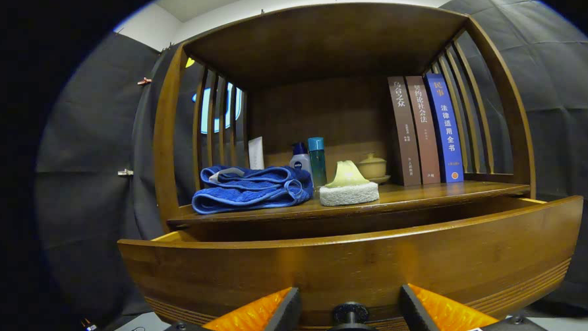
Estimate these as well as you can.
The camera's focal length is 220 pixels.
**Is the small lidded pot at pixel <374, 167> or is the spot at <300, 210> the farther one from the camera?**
The small lidded pot at pixel <374, 167>

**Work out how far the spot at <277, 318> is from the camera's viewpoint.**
Around 0.087 metres

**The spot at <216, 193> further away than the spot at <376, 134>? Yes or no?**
No

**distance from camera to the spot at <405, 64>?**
Around 0.475 metres

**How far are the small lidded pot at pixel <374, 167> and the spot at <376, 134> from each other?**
Around 0.146 metres

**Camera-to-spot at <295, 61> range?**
Around 0.486 metres

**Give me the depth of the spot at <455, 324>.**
Around 0.050 metres

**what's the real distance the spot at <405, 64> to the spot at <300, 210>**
Around 0.527 metres

